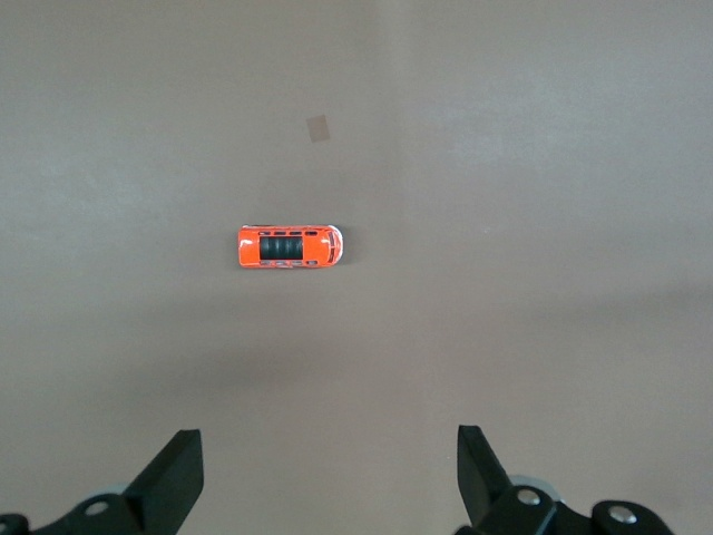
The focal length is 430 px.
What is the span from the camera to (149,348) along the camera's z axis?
56.9cm

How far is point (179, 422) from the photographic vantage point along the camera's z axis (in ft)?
1.926

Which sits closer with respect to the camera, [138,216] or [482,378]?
[138,216]

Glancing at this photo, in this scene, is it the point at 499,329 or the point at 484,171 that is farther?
the point at 499,329

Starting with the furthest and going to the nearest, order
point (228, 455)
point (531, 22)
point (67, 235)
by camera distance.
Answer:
1. point (228, 455)
2. point (67, 235)
3. point (531, 22)

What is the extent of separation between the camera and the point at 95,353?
0.570 meters

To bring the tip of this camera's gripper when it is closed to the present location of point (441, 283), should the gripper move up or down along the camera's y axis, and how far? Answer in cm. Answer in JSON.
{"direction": "up", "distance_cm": 4.8}

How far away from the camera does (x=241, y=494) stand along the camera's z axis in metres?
0.607

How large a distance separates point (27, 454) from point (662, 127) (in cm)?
93.6

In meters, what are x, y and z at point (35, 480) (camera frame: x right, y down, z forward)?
(-0.454, 0.292, 0.600)

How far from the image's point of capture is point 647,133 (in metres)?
0.524

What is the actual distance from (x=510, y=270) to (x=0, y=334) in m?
0.672

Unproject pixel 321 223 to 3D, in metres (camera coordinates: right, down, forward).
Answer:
(-0.048, -0.061, 0.544)

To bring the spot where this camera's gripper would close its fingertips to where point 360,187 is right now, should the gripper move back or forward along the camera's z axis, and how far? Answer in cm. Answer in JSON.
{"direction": "forward", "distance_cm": 37.2}

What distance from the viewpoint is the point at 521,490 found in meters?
0.106

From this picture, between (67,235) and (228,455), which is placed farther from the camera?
(228,455)

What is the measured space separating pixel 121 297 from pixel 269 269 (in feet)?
0.643

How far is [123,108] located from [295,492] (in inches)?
21.74

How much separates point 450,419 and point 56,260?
1.832ft

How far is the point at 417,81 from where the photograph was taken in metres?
0.514

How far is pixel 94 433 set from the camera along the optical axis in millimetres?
589

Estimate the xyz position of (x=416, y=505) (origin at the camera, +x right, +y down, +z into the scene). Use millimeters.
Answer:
(80, 333, 612)

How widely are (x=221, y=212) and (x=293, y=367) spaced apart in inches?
8.74

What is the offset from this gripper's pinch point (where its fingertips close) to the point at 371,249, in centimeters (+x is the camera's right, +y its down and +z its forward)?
(2.5, -9.2, 38.6)

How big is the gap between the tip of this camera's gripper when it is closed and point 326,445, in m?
0.467

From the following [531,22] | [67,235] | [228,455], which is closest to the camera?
[531,22]

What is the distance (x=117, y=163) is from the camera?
1.735 feet
